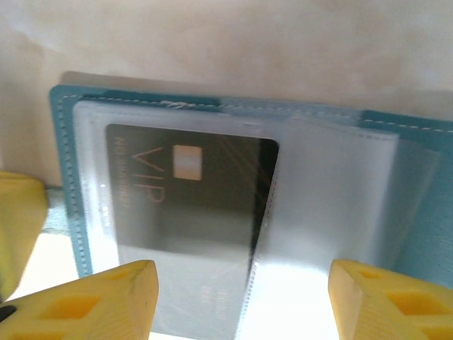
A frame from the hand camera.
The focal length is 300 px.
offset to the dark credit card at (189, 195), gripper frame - 18 mm left / 20 mm up / 15 mm forward.
